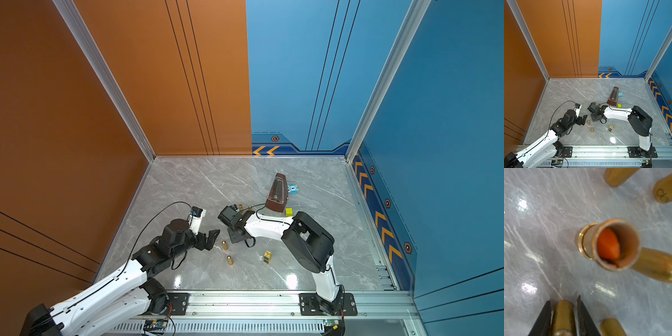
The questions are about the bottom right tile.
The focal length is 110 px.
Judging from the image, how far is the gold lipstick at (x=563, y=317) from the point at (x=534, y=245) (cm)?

I'd say 5.8 centimetres.

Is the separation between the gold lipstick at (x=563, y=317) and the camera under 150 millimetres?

Yep

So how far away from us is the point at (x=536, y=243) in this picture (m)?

Roughly 0.085 metres from the viewpoint.

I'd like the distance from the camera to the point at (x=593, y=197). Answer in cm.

It's roughly 9.1 centimetres from the lens.

